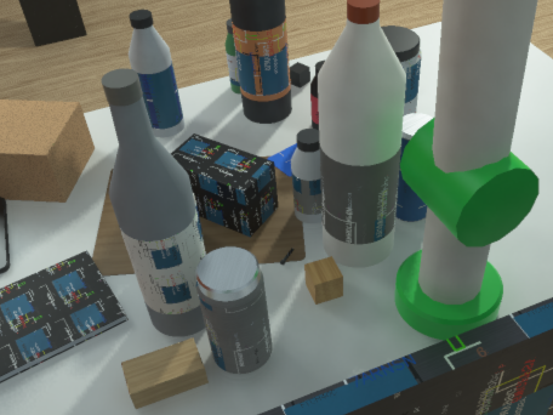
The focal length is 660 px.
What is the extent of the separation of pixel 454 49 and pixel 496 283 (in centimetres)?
30.5

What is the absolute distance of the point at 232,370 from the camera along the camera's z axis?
683 mm

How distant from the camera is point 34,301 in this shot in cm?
77.6

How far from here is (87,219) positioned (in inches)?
35.12

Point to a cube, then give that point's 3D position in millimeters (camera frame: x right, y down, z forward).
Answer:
[324,279], at (54, 81, 736)

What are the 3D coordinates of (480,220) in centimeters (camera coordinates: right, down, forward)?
(18.4, 1.1, 58.9)

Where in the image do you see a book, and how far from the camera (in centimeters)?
[27, 323], 75.3 centimeters

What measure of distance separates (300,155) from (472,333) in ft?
1.440

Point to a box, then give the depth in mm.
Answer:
(229, 183), 804 mm

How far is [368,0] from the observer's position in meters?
0.616

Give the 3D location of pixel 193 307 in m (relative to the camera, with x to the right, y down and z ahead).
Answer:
(-0.088, 0.107, 0.710)

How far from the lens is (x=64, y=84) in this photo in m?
2.384

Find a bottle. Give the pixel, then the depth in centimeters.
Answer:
(155,75), 94.9 centimeters

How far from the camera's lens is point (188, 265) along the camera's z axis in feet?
2.203

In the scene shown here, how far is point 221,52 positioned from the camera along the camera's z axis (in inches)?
97.56

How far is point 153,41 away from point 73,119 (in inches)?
5.99

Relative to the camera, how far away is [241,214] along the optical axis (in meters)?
0.821

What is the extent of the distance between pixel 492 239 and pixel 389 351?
170mm
